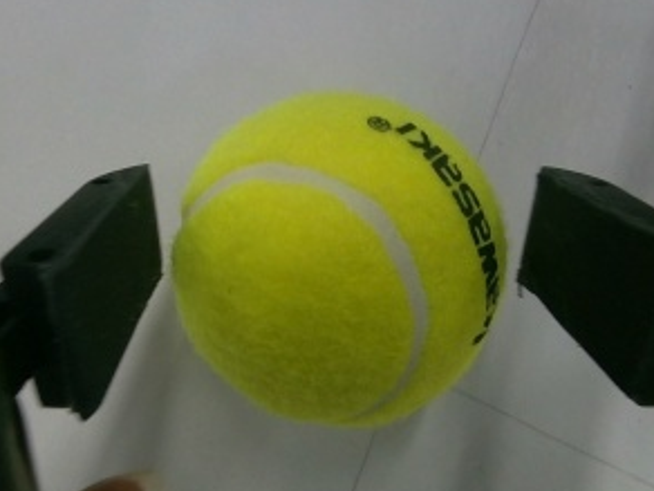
<question>Of pixel 650,451 and pixel 104,202, is the latter farther from the camera? Write 1 for yes and 0 for no.</question>
<answer>0</answer>
<question>Measure how far pixel 124,66 and pixel 525,144 are from each other.</question>
<answer>12.9 cm.</answer>
<question>Tell me if pixel 124,66 is beyond 6 cm from the camera. Write 1 for yes and 0 for no.</question>
<answer>1</answer>
<question>Is the camera closer to pixel 213,339 than to pixel 525,144? Write 1 for yes and 0 for no.</question>
<answer>1</answer>
<question>Less than 10 cm between the lens and pixel 12,256? Write 1 for yes and 0 for no.</question>
<answer>1</answer>
<question>Tell me the distance from the viewpoint to pixel 249,362.</question>
<answer>7.9 cm.</answer>
